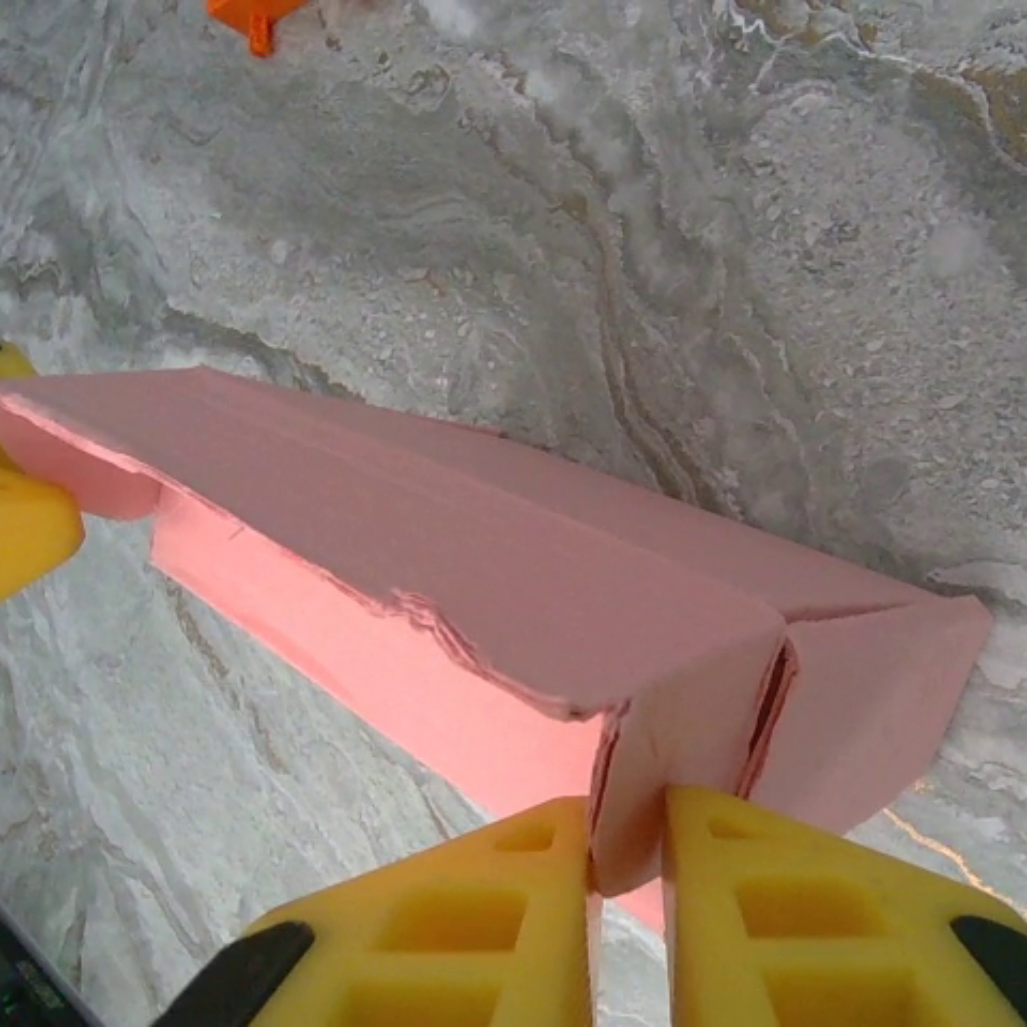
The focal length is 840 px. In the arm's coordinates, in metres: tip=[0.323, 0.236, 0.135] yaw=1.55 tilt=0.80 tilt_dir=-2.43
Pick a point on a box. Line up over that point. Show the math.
Box: pixel (467, 555)
Spot straight below the gripper: (630, 830)
Offset right in the image ≈ -0.019 m
Offset up in the image ≈ 0.032 m
Image right, in the arm's axes = (cos(yaw), sin(yaw)) = (cos(1.55), sin(1.55)) = (0.021, 1.000)
Image up, in the arm's axes = (-sin(yaw), cos(yaw)) = (-1.000, 0.021)
Move = offset right × image right + offset up × image up = -0.019 × (0.021, 1.000) + 0.032 × (-1.000, 0.021) = (-0.032, -0.018) m
Target = tip + move = (0.323, 0.236) + (-0.032, -0.018) = (0.291, 0.218) m
Length of the move = √((-0.032)² + (-0.018)²) = 0.037 m
Lined up before moving (within 0.02 m)? 0.037 ≥ 0.02, so no
